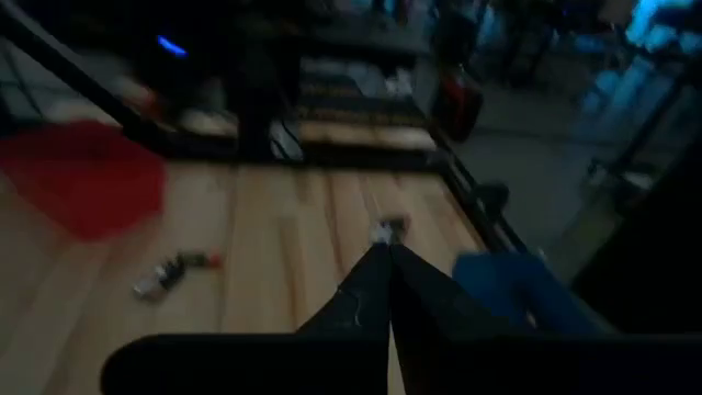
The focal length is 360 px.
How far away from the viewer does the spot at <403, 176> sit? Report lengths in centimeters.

Somewhere near 68.8 centimeters.

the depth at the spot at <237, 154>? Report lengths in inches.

Estimated at 24.5 inches.

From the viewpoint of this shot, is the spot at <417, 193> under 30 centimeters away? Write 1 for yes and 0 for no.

0

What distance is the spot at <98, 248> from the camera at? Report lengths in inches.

Maybe 16.8 inches.

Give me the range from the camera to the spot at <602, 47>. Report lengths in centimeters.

It's 374.7 centimeters away.

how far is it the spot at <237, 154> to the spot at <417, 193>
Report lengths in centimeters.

Straight line: 32.9 centimeters.

